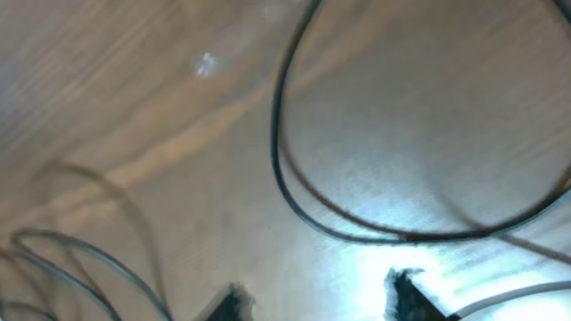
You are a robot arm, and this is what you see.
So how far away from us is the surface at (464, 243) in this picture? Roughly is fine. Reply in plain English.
Roughly 25 cm.
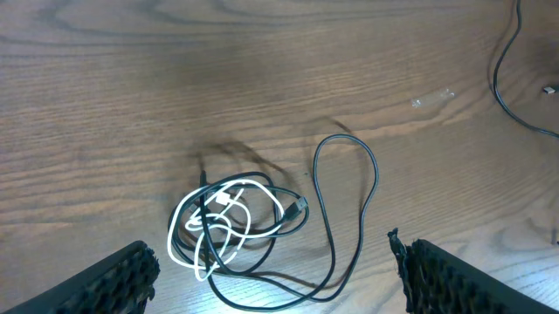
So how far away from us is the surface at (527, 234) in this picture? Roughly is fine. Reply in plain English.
Roughly 44 cm.
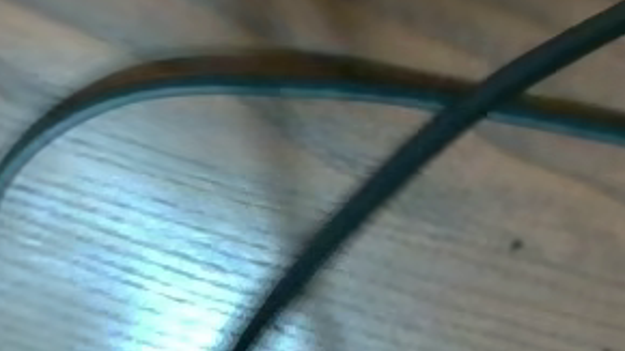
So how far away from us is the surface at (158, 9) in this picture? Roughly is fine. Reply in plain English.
Roughly 14 cm.
